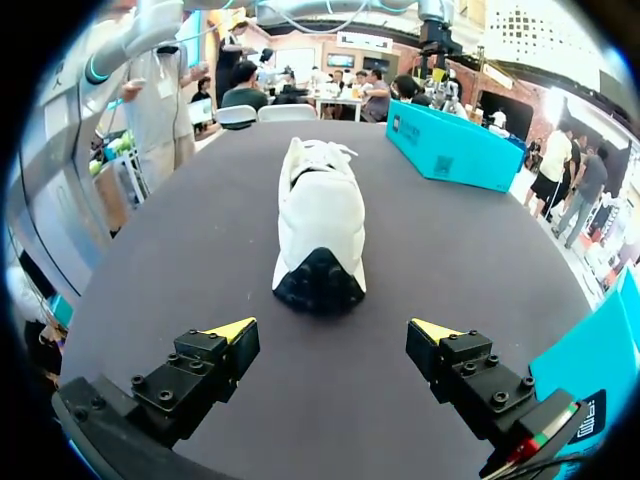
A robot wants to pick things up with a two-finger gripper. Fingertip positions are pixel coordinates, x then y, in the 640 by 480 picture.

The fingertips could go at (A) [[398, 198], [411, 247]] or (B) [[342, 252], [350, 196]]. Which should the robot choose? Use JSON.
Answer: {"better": "B", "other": "misses"}

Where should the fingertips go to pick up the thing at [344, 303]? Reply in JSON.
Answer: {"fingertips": [[268, 218], [374, 214]]}

